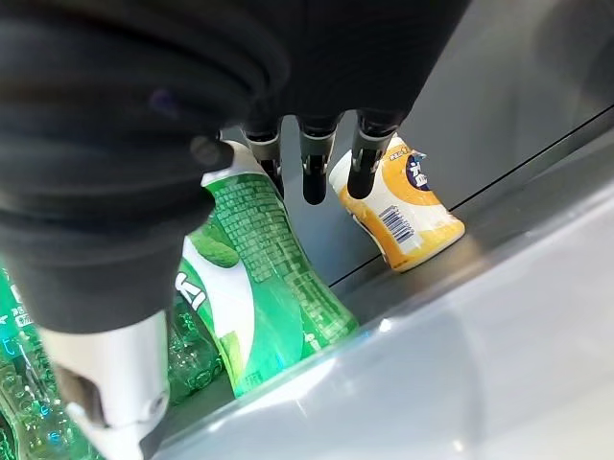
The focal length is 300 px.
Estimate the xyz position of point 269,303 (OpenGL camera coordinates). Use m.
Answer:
(-0.008, -0.021, -0.109)

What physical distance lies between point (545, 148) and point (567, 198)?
0.258 meters

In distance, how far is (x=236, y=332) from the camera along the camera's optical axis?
0.358 ft

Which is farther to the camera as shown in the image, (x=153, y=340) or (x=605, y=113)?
(x=605, y=113)

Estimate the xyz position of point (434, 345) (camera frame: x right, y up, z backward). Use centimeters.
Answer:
(4.1, -2.9, -8.7)

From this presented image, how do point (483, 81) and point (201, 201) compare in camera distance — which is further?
point (483, 81)

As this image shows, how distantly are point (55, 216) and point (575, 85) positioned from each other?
420 millimetres

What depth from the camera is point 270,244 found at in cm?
11.3

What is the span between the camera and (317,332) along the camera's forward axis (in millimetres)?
105

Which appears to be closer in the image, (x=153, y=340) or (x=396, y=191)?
(x=153, y=340)

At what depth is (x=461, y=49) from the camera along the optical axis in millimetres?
312

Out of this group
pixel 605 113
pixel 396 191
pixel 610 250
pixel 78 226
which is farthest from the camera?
pixel 605 113

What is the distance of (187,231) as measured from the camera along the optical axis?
6.1cm

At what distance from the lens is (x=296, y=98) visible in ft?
0.250

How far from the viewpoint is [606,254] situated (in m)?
0.069

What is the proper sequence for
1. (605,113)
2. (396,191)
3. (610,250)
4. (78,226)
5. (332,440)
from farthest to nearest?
(605,113), (396,191), (332,440), (610,250), (78,226)

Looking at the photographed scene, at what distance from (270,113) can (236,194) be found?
3.7 cm

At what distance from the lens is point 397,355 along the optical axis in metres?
0.090

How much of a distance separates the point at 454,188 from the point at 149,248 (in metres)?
0.332

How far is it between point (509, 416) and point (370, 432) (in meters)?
0.035

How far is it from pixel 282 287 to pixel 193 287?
0.033m

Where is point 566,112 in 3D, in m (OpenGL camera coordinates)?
(0.266, 0.129, -0.290)

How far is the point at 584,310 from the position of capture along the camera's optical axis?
0.226ft
